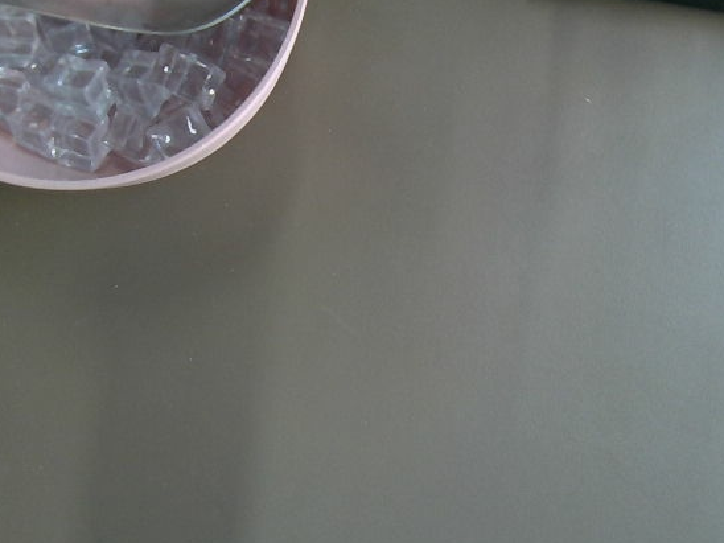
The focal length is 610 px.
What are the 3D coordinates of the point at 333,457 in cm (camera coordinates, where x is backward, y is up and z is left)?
(-34.2, -10.5, 1.6)

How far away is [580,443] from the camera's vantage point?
348 mm

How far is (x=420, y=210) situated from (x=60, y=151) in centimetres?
18.8

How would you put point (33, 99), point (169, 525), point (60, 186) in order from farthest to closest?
1. point (169, 525)
2. point (33, 99)
3. point (60, 186)

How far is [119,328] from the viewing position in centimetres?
34.0

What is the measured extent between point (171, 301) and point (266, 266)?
0.06 m

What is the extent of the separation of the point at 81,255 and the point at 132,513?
0.482 feet

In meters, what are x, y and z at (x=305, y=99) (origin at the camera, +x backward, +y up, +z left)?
(-0.349, 0.098, 0.032)

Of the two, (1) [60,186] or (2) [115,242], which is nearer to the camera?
(1) [60,186]

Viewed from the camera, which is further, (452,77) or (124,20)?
(452,77)

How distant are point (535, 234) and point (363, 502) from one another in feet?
0.59

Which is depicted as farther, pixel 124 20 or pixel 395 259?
pixel 395 259

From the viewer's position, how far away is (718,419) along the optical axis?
13.84 inches

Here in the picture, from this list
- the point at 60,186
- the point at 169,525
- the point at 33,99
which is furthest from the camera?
the point at 169,525

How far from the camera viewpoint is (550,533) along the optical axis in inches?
13.58

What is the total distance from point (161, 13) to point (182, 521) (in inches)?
10.28

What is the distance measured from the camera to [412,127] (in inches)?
13.81

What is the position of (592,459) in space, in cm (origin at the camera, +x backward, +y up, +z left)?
(-34.8, -10.7, -13.1)

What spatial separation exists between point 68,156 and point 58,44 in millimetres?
53

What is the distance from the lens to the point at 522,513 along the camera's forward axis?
0.34 m

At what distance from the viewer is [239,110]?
251mm

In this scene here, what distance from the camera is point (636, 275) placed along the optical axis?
0.35 meters

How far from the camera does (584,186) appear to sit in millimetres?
354
